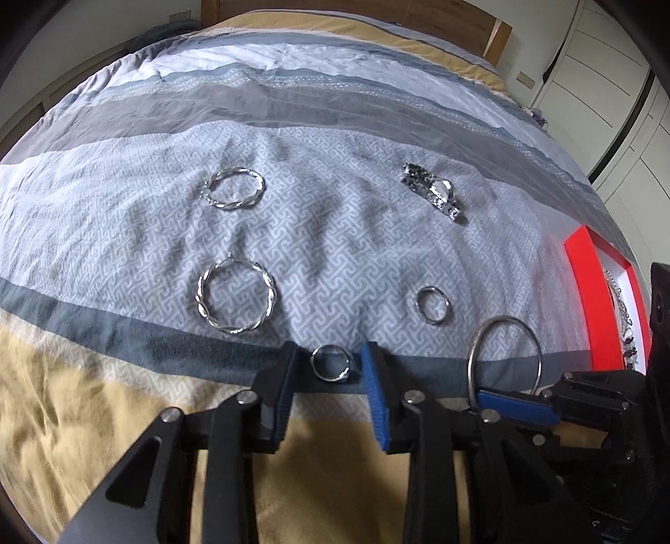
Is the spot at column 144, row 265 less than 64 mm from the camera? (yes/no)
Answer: No
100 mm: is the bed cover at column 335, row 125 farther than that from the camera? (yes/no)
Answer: Yes
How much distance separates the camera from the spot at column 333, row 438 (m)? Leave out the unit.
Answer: 0.093
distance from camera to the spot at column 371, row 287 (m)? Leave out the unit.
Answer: 0.129
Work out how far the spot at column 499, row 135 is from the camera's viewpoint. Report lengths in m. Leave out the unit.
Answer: 0.333
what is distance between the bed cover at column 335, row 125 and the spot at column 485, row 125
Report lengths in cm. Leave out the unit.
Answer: 33.6
